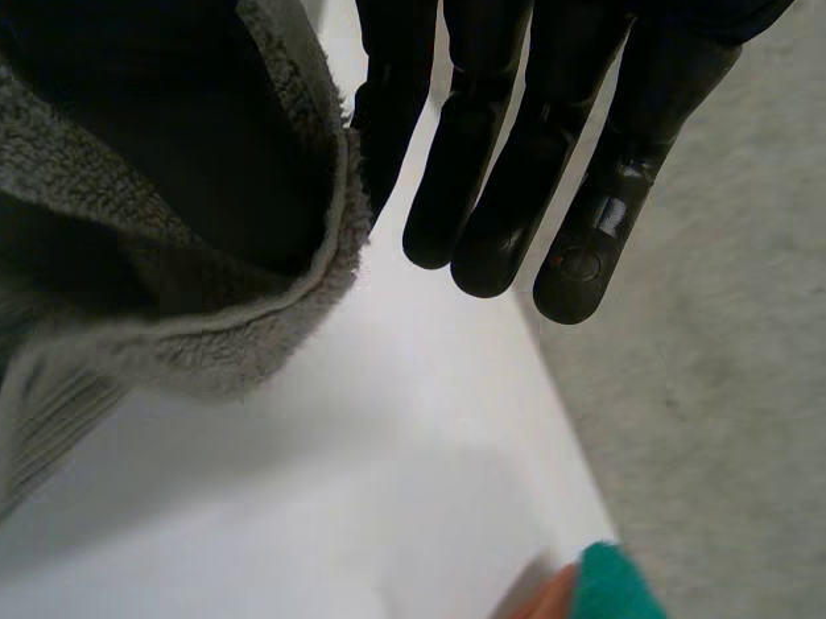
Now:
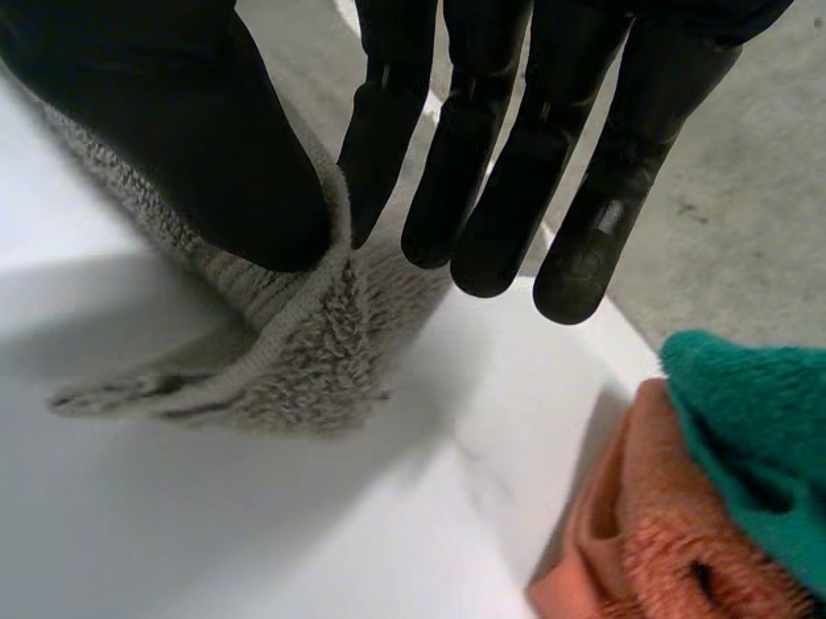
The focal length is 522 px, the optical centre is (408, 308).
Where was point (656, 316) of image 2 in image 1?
[620, 485]
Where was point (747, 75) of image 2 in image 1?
[748, 311]
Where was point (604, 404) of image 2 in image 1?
[531, 574]
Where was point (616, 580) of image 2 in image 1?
out of view
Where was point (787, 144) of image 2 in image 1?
[767, 380]
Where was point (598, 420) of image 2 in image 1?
[519, 589]
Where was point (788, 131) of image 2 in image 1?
[771, 369]
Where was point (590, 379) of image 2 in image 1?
[528, 546]
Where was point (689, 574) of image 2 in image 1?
out of view
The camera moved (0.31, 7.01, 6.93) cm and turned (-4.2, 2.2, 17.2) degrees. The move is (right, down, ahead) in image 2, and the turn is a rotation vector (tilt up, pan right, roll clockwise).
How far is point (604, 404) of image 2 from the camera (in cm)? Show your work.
Match in image 1: (531, 574)
Lens distortion: small
Corrected for the turn = (531, 574) rotated by (4.2, -2.2, -17.2) degrees = (571, 483)
Shift in y = 483 - 404 = 79 px
Pixels from centre = 483 - 308 = 175 px
Depth = (focal length * move down - pixels from centre * move ahead) / shift = (522 * 7.01 - 175 * 6.93) / 79 = (3659.22 - 1212.75) / 79 = 2446.47 / 79 = 31.0 cm
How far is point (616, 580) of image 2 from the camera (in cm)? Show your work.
Match in image 1: out of view, so can't triangulate
Depth ≈ 14.1 cm
